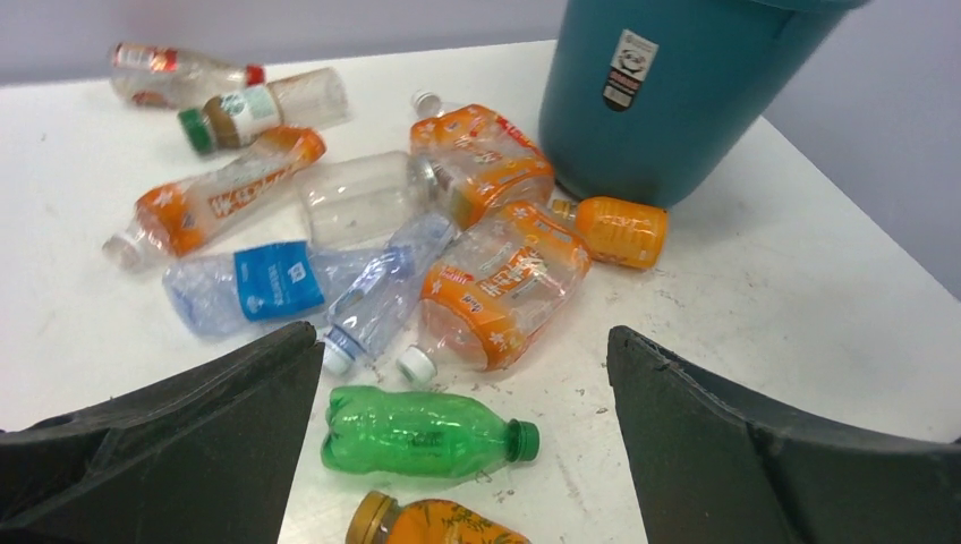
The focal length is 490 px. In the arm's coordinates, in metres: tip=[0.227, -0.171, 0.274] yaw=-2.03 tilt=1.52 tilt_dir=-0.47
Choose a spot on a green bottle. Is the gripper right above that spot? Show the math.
Green bottle: pixel (415, 433)
Going straight down, the gripper lands at: (406, 502)
Gap right in the picture ≈ 0.001 m
Gap up in the picture ≈ 0.041 m
Picture right, in the arm's axes = (cos(yaw), sin(yaw)) = (cos(-2.03), sin(-2.03)) = (-0.443, -0.896)
Picture up, in the arm's axes = (-sin(yaw), cos(yaw)) = (0.896, -0.443)
Move = gap right × picture right + gap up × picture up = 0.001 × (-0.443, -0.896) + 0.041 × (0.896, -0.443) = (0.036, -0.019) m
Target = tip + move = (0.227, -0.171) + (0.036, -0.019) = (0.263, -0.190) m
Length of the move = √(0.036² + (-0.019)²) = 0.041 m
Lined up (within 0.02 m)? 0.041 ≥ 0.02, so no
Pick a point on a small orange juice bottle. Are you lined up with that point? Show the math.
Small orange juice bottle: pixel (622, 226)
Going straight down, the gripper lands at: (406, 502)
Gap right in the picture ≈ 0.186 m
Gap up in the picture ≈ 0.257 m
Picture right, in the arm's axes = (cos(yaw), sin(yaw)) = (cos(-2.03), sin(-2.03)) = (-0.443, -0.896)
Picture up, in the arm's axes = (-sin(yaw), cos(yaw)) = (0.896, -0.443)
Move = gap right × picture right + gap up × picture up = 0.186 × (-0.443, -0.896) + 0.257 × (0.896, -0.443) = (0.148, -0.281) m
Target = tip + move = (0.227, -0.171) + (0.148, -0.281) = (0.375, -0.452) m
Length of the move = √(0.148² + (-0.281)²) = 0.318 m
Lined up (within 0.02 m)? 0.318 ≥ 0.02, so no
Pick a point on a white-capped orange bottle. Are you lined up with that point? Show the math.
White-capped orange bottle: pixel (505, 277)
Going straight down, the gripper lands at: (406, 502)
Gap right in the picture ≈ 0.064 m
Gap up in the picture ≈ 0.172 m
Picture right, in the arm's axes = (cos(yaw), sin(yaw)) = (cos(-2.03), sin(-2.03)) = (-0.443, -0.896)
Picture up, in the arm's axes = (-sin(yaw), cos(yaw)) = (0.896, -0.443)
Move = gap right × picture right + gap up × picture up = 0.064 × (-0.443, -0.896) + 0.172 × (0.896, -0.443) = (0.126, -0.134) m
Target = tip + move = (0.227, -0.171) + (0.126, -0.134) = (0.353, -0.305) m
Length of the move = √(0.126² + (-0.134)²) = 0.184 m
Lined up (within 0.02 m)? 0.184 ≥ 0.02, so no
